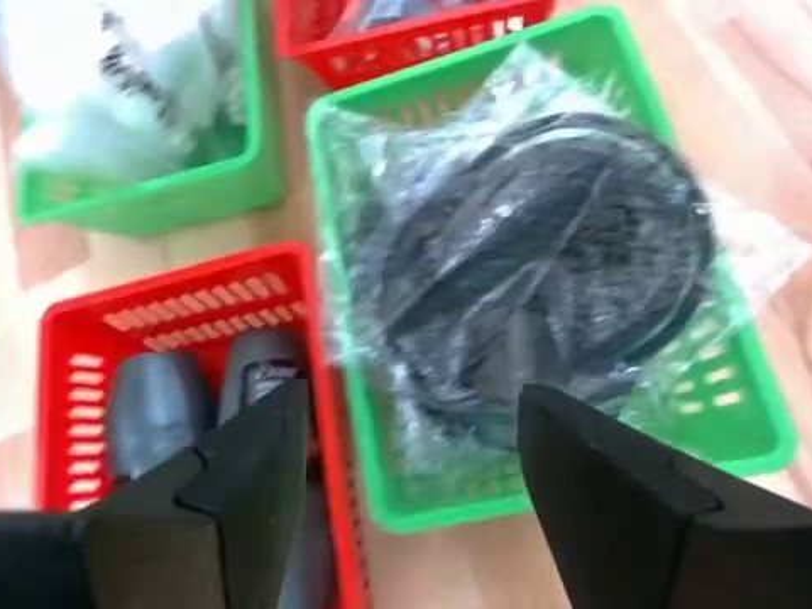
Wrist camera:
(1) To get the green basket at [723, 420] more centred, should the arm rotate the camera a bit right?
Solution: Yes
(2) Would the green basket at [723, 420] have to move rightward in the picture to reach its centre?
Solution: No
